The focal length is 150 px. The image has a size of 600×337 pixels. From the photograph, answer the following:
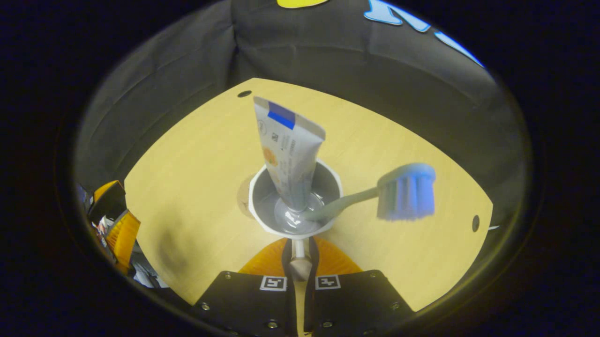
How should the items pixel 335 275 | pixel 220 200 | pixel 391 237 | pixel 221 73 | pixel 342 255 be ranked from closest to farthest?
pixel 335 275, pixel 342 255, pixel 391 237, pixel 220 200, pixel 221 73

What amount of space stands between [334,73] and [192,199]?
55.5 centimetres

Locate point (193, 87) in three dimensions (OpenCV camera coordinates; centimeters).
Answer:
(-62.4, -56.1, 55.9)

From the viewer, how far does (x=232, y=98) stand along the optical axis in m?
0.453

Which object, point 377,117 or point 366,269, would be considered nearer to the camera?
point 366,269

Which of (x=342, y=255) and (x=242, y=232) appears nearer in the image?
(x=342, y=255)

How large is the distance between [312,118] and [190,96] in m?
0.823

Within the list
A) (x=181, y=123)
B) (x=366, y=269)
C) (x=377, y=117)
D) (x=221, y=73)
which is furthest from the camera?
(x=221, y=73)

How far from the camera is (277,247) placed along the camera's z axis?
0.115 meters

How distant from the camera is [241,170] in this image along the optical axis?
283mm

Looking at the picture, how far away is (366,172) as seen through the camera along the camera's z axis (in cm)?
26.6

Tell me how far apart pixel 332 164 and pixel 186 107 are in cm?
97.1

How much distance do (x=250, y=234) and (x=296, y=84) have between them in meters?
0.597

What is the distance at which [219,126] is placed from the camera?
36.4 cm

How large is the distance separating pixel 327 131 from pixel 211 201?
302mm

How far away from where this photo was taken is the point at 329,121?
34.6 centimetres

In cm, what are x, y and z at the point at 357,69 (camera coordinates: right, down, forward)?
(16.5, -33.7, 31.2)

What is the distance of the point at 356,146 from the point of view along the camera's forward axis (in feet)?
0.988

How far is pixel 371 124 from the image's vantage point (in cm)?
33.9

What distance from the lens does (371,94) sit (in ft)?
1.142

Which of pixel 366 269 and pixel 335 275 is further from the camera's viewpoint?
pixel 366 269

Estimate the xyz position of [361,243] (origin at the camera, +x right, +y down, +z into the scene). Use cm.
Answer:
(9.5, 12.6, 19.8)

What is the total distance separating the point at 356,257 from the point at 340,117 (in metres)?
0.353
